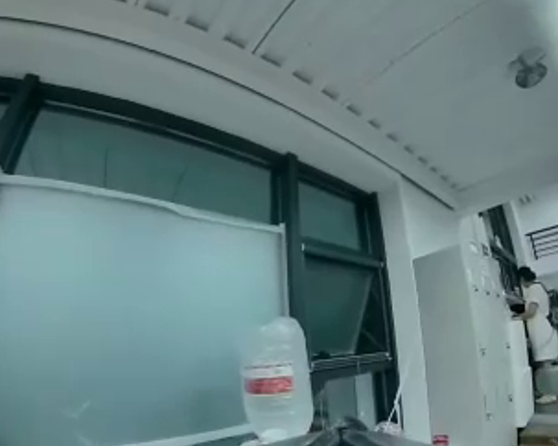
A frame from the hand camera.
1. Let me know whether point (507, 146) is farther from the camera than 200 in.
no
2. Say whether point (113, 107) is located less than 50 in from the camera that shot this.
no
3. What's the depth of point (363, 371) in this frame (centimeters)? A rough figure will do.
approx. 167 cm
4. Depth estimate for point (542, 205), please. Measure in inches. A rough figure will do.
approx. 212 in
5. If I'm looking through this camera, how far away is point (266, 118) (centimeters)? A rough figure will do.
approx. 177 cm
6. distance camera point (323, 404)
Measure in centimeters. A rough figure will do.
approx. 186 cm
